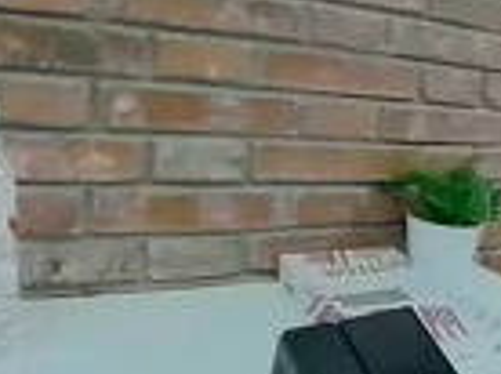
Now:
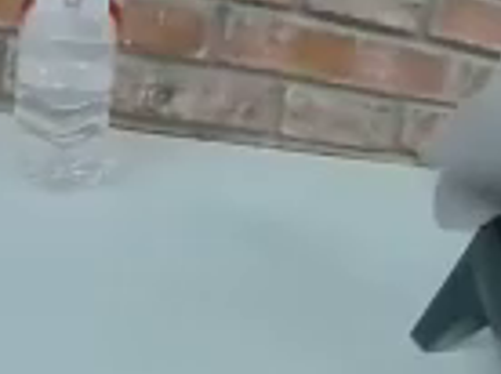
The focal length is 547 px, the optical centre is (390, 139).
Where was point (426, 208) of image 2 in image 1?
[273, 316]
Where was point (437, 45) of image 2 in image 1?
[262, 186]
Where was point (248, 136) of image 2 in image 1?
[125, 285]
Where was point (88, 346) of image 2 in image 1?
out of view
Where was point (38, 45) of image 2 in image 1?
out of view
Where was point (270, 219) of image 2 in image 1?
[153, 351]
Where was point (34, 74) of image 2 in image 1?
out of view
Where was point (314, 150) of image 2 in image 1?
[180, 286]
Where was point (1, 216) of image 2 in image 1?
out of view
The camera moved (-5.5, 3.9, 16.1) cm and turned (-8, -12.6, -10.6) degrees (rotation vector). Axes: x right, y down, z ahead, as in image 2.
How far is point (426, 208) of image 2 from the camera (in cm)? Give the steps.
Same point in image 1: (273, 316)
Lens distortion: too large to triangulate
Depth by eye ≈ 48.2 cm
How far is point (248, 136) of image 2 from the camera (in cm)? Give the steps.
Same point in image 1: (125, 285)
Lens distortion: too large to triangulate
Depth by eye ≈ 50.1 cm
